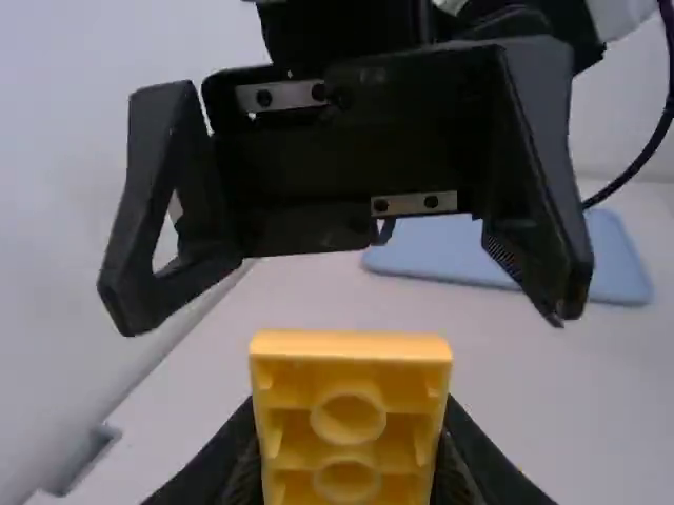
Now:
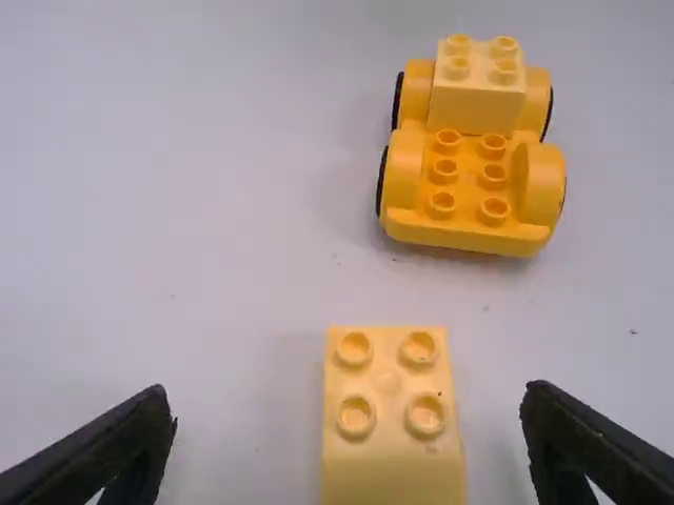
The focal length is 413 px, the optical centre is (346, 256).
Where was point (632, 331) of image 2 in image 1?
out of view
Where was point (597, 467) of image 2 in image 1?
on the gripper
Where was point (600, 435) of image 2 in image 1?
on the gripper
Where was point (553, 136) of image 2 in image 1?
out of view
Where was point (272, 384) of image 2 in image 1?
out of view
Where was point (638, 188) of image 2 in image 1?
out of view
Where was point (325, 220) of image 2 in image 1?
out of view
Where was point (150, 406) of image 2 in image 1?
on the gripper
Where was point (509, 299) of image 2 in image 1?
out of view
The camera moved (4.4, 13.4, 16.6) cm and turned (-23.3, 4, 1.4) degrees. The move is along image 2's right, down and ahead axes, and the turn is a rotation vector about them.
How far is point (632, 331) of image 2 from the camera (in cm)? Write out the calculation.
Same point in image 1: out of view, so can't triangulate
Estimated depth ~ 12.7 cm
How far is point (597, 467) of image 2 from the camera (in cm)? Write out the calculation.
Same point in image 1: it moves with the camera, so can't triangulate
Estimated depth ~ 6.7 cm
